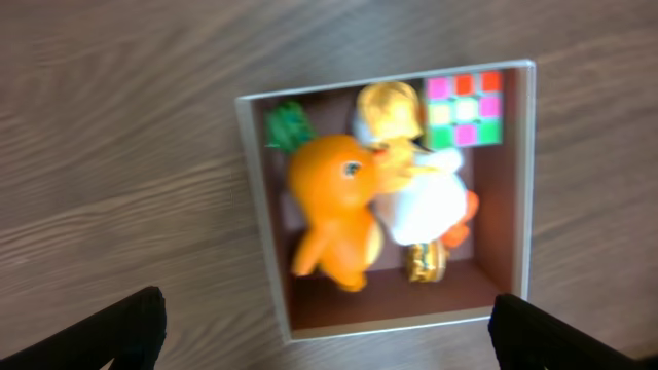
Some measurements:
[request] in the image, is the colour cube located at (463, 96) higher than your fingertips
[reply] Yes.
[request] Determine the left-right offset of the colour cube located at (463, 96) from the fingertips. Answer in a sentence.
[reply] The lateral move that lines the hand up with the colour cube located at (463, 96) is 10.0 cm right.
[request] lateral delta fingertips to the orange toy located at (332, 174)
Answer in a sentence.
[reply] Relative to the jaws, the side-to-side position of the orange toy located at (332, 174) is 0.2 cm right.
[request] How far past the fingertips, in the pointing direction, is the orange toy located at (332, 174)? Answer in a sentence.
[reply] Ignoring sideways offset, the orange toy located at (332, 174) is ahead of the fingertips along the tool axis by 13.5 cm.
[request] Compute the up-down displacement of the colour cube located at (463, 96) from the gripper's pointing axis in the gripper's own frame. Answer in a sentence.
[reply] In the gripper's frame, the colour cube located at (463, 96) sits relative to its pointing line, up or down, at 2.3 cm up.
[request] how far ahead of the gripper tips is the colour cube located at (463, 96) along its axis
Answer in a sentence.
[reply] The forward distance from the fingertips along the approach axis to the colour cube located at (463, 96) is 18.4 cm.
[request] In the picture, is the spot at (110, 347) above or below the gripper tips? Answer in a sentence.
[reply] In the picture, the spot at (110, 347) is below the gripper tips.
